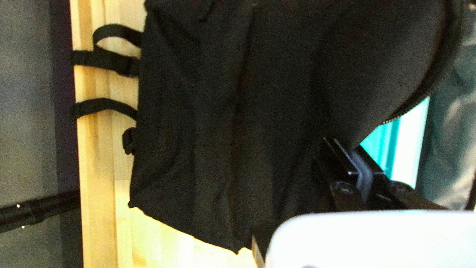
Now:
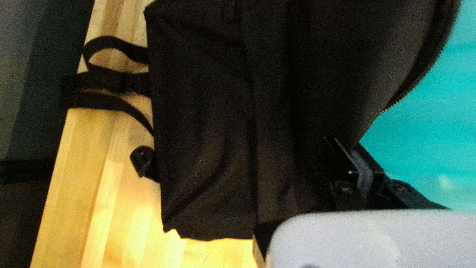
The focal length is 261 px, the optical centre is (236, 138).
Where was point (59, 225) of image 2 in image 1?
[95, 240]
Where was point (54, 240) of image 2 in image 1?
[95, 252]
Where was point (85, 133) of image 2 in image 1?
[95, 161]
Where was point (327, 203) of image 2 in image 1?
on the gripper
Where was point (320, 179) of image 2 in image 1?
on the gripper
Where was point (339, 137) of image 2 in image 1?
on the gripper
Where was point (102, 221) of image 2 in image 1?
[124, 231]
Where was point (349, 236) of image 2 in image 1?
on the gripper
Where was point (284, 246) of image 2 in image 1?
on the gripper
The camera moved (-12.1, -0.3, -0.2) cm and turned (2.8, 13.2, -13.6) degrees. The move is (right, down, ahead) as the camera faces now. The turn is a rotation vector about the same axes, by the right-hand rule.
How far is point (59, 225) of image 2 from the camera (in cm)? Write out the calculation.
Same point in image 1: (95, 240)
Lens distortion: small
Corrected for the turn = (95, 240) rotated by (-2.8, -13.2, 13.6) degrees = (-27, 224)
Disparity in x = -27 - 59 = -86 px
Pixels from centre = -27 - 236 = -263 px
Depth = (focal length · move right - pixels from centre · move ahead) / disparity = (261 · (-12.1) - (-263) · (-0.2)) / (-86) = (-3158.1 - 52.6) / (-86) = -3210.7 / (-86) = 37.3 cm
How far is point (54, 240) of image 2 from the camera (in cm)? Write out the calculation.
Same point in image 1: (95, 252)
Lens distortion: small
Corrected for the turn = (95, 252) rotated by (-2.8, -13.2, 13.6) degrees = (-32, 239)
Disparity in x = -32 - 54 = -86 px
Pixels from centre = -32 - 236 = -268 px
Depth = (focal length · move right - pixels from centre · move ahead) / disparity = (261 · (-12.1) - (-268) · (-0.2)) / (-86) = (-3158.1 - 53.6) / (-86) = -3211.7 / (-86) = 37.3 cm
